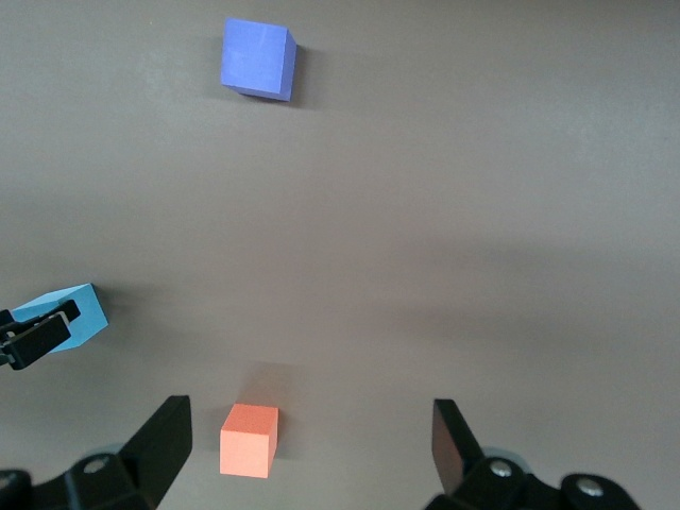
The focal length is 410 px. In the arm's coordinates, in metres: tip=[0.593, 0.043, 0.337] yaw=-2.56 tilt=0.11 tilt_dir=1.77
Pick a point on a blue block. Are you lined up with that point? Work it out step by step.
Blue block: pixel (78, 315)
Going straight down, the gripper lands at: (342, 245)
Offset right in the picture ~ -0.301 m
Offset up in the picture ~ -0.068 m
Picture right, in the arm's axes = (cos(yaw), sin(yaw)) = (cos(-2.56), sin(-2.56)) = (-0.836, -0.549)
Picture up, in the arm's axes = (-sin(yaw), cos(yaw)) = (0.549, -0.836)
Move = offset right * picture right + offset up * picture up = -0.301 * (-0.836, -0.549) + (-0.068) * (0.549, -0.836) = (0.214, 0.222) m
Goal = tip + move = (0.593, 0.043) + (0.214, 0.222) = (0.807, 0.265) m
Length of the move = sqrt(0.214**2 + 0.222**2) = 0.308 m
Lined up (within 0.02 m)? 0.308 >= 0.02, so no
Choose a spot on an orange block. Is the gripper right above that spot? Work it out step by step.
Orange block: pixel (250, 440)
Going straight down, the gripper lands at: (342, 245)
Offset right in the picture ~ -0.114 m
Offset up in the picture ~ -0.232 m
Picture right, in the arm's axes = (cos(yaw), sin(yaw)) = (cos(-2.56), sin(-2.56)) = (-0.836, -0.549)
Picture up, in the arm's axes = (-sin(yaw), cos(yaw)) = (0.549, -0.836)
Move = offset right * picture right + offset up * picture up = -0.114 * (-0.836, -0.549) + (-0.232) * (0.549, -0.836) = (-0.032, 0.257) m
Goal = tip + move = (0.593, 0.043) + (-0.032, 0.257) = (0.561, 0.300) m
Length of the move = sqrt((-0.032)**2 + 0.257**2) = 0.259 m
Lined up (within 0.02 m)? 0.259 >= 0.02, so no
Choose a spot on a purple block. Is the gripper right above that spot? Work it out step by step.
Purple block: pixel (257, 58)
Going straight down, the gripper lands at: (342, 245)
Offset right in the picture ~ -0.075 m
Offset up in the picture ~ 0.193 m
Picture right, in the arm's axes = (cos(yaw), sin(yaw)) = (cos(-2.56), sin(-2.56)) = (-0.836, -0.549)
Picture up, in the arm's axes = (-sin(yaw), cos(yaw)) = (0.549, -0.836)
Move = offset right * picture right + offset up * picture up = -0.075 * (-0.836, -0.549) + 0.193 * (0.549, -0.836) = (0.169, -0.120) m
Goal = tip + move = (0.593, 0.043) + (0.169, -0.120) = (0.762, -0.077) m
Length of the move = sqrt(0.169**2 + (-0.120)**2) = 0.207 m
Lined up (within 0.02 m)? 0.207 >= 0.02, so no
